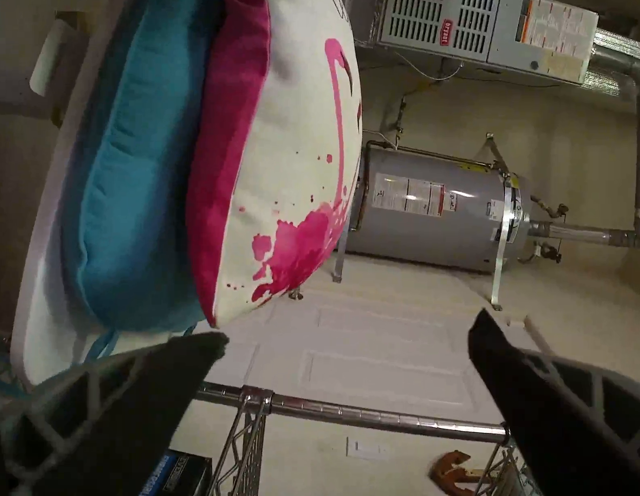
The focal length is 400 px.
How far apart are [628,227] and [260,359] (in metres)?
2.72

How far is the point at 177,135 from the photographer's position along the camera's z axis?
1.179 ft

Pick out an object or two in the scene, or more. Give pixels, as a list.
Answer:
- water heater (431, 209)

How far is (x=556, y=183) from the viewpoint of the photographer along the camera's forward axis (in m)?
2.50

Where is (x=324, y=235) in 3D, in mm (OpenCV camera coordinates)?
(4, -13, 391)

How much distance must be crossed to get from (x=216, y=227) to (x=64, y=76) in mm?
262

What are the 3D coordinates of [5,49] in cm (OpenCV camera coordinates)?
(-89.7, -55.2, 96.5)

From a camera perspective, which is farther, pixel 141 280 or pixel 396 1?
pixel 396 1

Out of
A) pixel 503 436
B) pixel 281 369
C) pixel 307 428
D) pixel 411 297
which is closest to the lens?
pixel 503 436

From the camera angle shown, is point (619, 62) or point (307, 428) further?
point (619, 62)

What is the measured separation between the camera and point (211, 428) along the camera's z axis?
1.07 meters

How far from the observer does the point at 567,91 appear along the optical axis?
81.21 inches

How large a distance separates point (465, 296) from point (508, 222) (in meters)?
0.47

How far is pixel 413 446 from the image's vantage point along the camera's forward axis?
1090 mm

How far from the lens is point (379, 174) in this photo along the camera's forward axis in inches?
81.60

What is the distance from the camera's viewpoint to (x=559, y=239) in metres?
2.49

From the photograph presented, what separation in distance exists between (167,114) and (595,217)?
302.1 cm

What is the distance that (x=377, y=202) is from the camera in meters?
2.08
